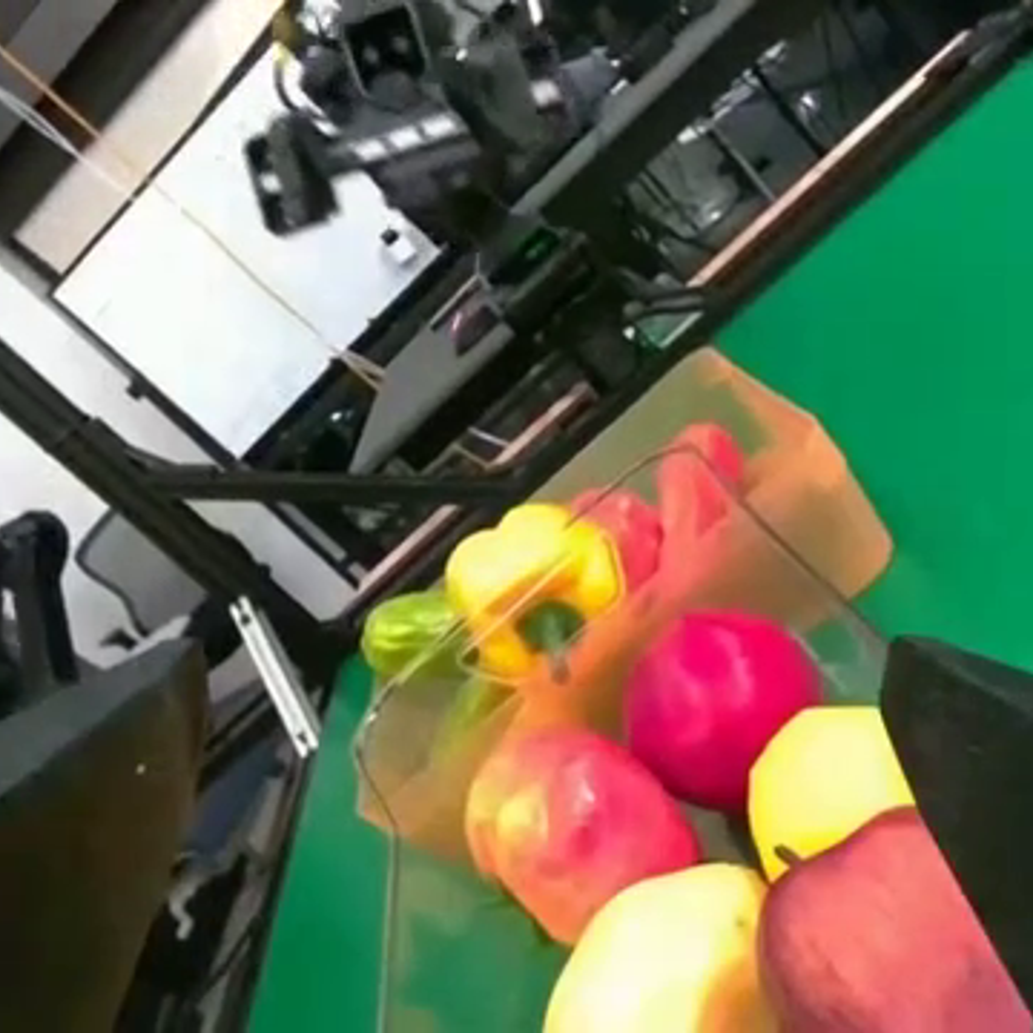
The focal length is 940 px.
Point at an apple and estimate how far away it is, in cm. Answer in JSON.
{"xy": [575, 822], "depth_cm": 29.0}
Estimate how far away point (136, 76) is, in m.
3.355
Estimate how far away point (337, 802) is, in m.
0.620
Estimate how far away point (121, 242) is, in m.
3.288
